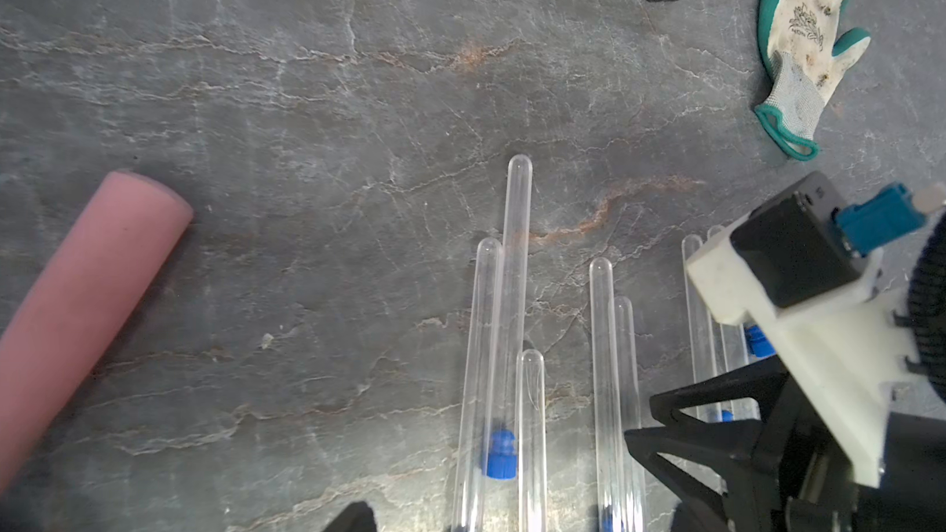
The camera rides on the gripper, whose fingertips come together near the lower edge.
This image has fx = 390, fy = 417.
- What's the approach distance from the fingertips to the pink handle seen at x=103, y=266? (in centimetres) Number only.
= 6.0
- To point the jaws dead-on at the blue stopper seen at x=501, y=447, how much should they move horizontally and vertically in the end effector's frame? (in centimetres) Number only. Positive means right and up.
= -0.7, -6.1
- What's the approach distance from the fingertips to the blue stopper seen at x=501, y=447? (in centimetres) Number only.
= 8.3
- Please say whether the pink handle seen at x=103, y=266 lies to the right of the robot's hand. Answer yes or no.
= no
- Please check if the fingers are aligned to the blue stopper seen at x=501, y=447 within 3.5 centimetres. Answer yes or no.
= no
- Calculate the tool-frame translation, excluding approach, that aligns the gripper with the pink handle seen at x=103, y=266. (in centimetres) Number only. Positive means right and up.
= -13.8, 4.0
